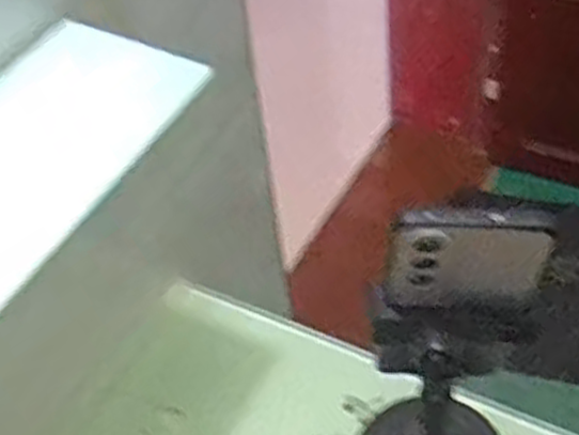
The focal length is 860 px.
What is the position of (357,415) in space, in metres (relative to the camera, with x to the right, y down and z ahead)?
(0.051, 0.150, 0.648)

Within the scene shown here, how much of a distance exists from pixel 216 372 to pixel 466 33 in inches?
48.29

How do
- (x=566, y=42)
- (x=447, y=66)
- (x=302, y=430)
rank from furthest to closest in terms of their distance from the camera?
(x=447, y=66)
(x=566, y=42)
(x=302, y=430)

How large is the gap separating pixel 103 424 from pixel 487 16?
4.201 ft

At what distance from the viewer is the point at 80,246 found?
0.66 metres

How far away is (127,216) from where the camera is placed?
2.205 feet

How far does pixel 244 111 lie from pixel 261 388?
0.23 metres

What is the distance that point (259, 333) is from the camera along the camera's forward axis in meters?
0.70

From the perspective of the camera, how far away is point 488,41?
1719 millimetres

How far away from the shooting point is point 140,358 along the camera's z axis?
67.0cm

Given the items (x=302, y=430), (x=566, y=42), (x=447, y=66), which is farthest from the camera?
(x=447, y=66)

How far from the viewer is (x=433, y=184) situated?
2046 millimetres

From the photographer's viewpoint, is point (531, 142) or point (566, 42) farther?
point (531, 142)

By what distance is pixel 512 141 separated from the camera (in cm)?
188.6

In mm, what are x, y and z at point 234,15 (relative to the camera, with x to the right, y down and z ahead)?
(-44, -160, 690)

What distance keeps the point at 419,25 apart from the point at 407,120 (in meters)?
0.25

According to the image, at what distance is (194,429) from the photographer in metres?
0.67

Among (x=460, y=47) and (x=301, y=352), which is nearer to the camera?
(x=301, y=352)

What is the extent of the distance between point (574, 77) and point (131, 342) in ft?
4.33

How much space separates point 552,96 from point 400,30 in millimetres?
357

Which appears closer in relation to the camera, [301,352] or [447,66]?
[301,352]

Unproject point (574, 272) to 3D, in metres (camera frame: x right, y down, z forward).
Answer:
(0.562, 0.107, 1.674)

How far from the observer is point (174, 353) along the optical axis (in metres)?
0.68
